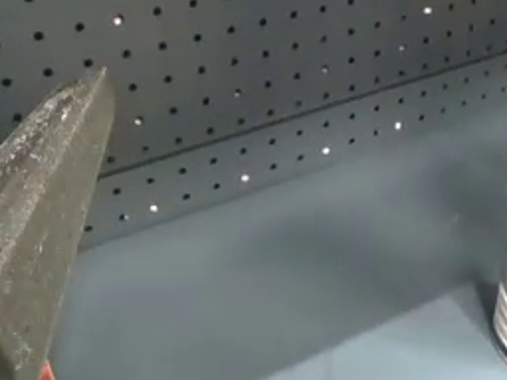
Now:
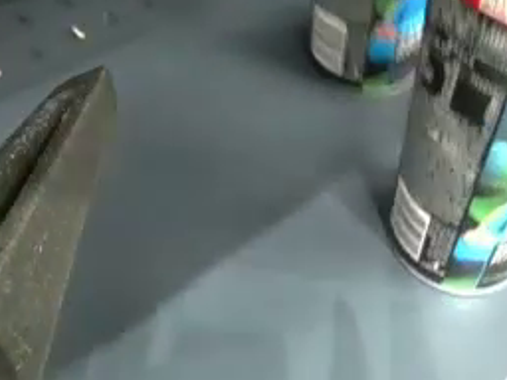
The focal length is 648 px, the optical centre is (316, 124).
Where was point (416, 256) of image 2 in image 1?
out of view
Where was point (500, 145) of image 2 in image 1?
out of view
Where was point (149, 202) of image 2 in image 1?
[312, 286]
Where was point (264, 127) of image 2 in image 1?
[401, 245]
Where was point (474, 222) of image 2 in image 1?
out of view
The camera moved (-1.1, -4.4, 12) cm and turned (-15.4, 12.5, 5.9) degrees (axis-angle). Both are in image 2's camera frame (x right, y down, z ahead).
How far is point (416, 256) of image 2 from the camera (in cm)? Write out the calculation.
In image 1: out of view, so can't triangulate
Depth by eye: about 29.0 cm
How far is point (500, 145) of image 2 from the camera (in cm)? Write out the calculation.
In image 1: out of view, so can't triangulate
Depth by eye: about 21.9 cm
